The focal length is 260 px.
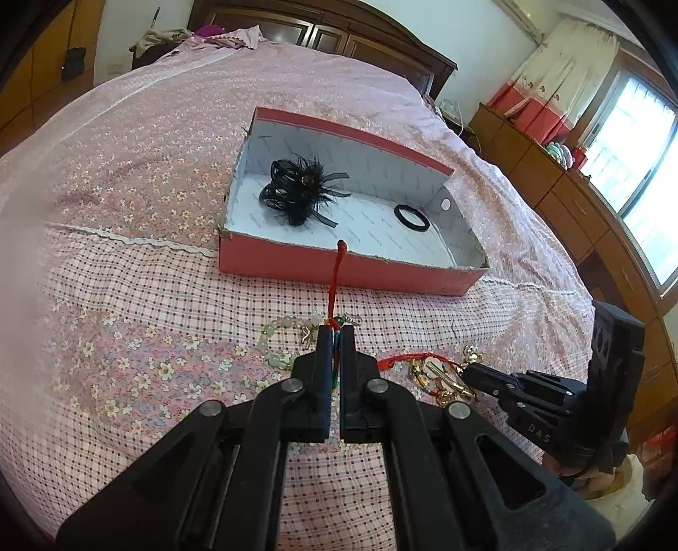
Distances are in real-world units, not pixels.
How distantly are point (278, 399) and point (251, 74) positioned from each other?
917 mm

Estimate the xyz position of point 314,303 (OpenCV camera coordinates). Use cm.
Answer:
(-1.7, 2.6, 20.9)

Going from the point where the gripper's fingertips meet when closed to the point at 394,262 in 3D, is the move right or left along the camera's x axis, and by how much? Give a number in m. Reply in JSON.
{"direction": "right", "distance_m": 0.048}

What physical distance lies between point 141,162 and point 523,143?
2.240 meters

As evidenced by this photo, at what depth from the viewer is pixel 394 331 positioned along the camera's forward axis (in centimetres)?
21.7

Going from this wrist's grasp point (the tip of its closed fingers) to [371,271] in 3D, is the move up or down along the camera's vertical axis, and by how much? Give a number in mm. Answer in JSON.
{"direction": "up", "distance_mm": 34}

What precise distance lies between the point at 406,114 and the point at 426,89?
1176 mm

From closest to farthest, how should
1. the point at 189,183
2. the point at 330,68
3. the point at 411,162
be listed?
the point at 189,183
the point at 411,162
the point at 330,68

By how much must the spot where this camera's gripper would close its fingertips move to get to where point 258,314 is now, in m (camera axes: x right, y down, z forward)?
(-0.057, -0.002, 0.060)

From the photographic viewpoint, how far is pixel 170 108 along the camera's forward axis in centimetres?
34.1

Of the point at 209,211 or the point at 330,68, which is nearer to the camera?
the point at 209,211

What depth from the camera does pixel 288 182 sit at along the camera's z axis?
23.7cm

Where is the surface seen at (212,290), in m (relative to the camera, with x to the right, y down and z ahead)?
(-0.095, 0.015, 0.185)

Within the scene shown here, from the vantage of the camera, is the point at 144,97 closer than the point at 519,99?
Yes

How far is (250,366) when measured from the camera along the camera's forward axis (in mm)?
162

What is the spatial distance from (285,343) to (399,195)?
0.883ft

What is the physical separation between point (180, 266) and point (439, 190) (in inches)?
13.37

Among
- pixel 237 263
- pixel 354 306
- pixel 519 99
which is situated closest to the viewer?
pixel 237 263

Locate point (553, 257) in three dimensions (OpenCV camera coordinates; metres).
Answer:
(0.627, -0.039, 0.553)

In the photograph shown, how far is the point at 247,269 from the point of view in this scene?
7.66 inches

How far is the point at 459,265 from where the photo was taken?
305 millimetres

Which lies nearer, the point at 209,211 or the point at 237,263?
the point at 237,263

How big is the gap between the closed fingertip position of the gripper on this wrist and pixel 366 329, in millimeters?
87

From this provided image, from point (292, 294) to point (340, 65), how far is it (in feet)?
4.927

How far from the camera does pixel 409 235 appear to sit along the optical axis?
318 millimetres

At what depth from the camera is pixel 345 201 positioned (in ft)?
1.030

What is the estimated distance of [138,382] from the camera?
118 mm
